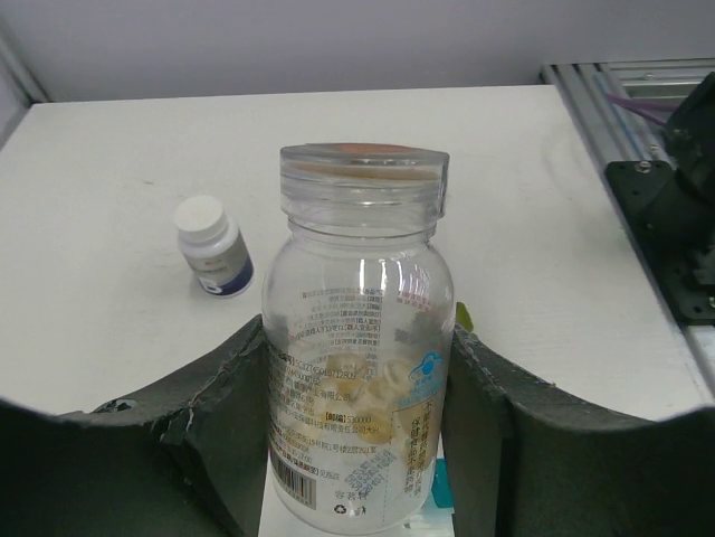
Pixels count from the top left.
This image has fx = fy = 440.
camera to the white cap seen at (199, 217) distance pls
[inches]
13.3 inches.
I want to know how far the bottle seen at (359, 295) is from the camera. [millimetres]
Roughly 96 millimetres.
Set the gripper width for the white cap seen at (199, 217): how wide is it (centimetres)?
About 3.7 centimetres.
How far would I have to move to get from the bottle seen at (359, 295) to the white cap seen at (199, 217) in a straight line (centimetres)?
Best guess: 27.5 centimetres.
